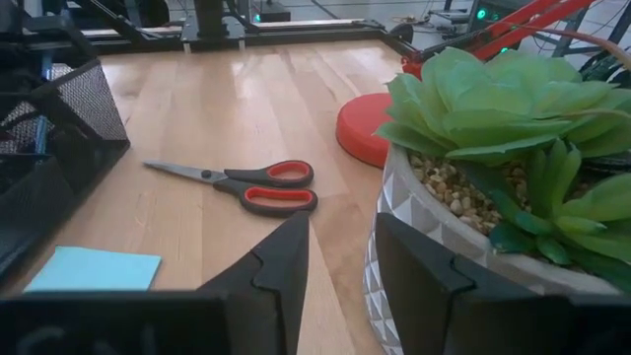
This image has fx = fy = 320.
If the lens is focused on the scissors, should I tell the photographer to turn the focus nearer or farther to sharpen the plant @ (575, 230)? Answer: nearer
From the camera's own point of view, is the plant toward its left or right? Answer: right
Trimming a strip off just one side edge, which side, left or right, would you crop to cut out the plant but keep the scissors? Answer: right
